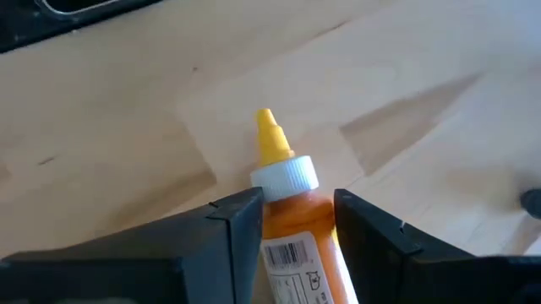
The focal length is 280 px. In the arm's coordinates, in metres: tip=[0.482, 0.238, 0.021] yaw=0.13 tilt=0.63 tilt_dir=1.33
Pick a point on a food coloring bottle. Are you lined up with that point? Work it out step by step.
Food coloring bottle: pixel (295, 232)
Where the gripper would land if it went straight down: (301, 200)
Gap right in the image ≈ -0.006 m
Gap up in the image ≈ -0.012 m
Image right, in the arm's axes = (cos(yaw), sin(yaw)) = (cos(0.13), sin(0.13)) = (0.992, 0.130)
Image up, in the arm's axes = (-sin(yaw), cos(yaw)) = (-0.130, 0.992)
Move = gap right × image right + gap up × image up = -0.006 × (0.992, 0.130) + (-0.012) × (-0.130, 0.992) = (-0.004, -0.013) m
Goal = tip + move = (0.482, 0.238) + (-0.004, -0.013) = (0.478, 0.225) m
Distance to move = √((-0.004)² + (-0.013)²) = 0.014 m
Lined up (within 0.02 m)? 0.014 < 0.02, so yes
